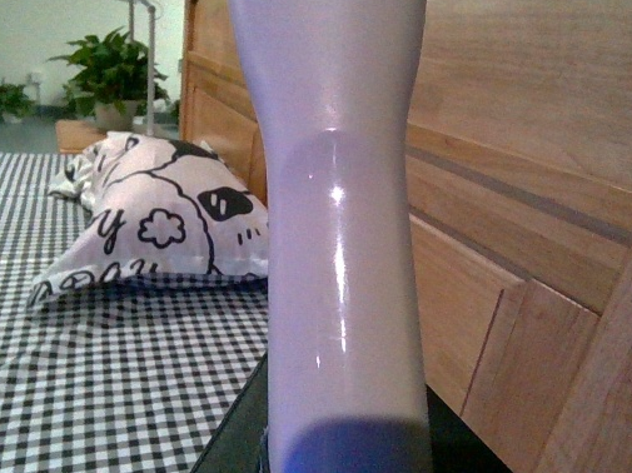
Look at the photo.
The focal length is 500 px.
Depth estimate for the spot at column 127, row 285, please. about 78 cm
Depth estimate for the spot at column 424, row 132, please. about 58 cm
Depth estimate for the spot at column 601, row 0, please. about 41 cm
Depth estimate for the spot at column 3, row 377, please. about 55 cm
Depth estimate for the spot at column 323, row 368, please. about 7 cm
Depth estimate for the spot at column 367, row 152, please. about 8 cm
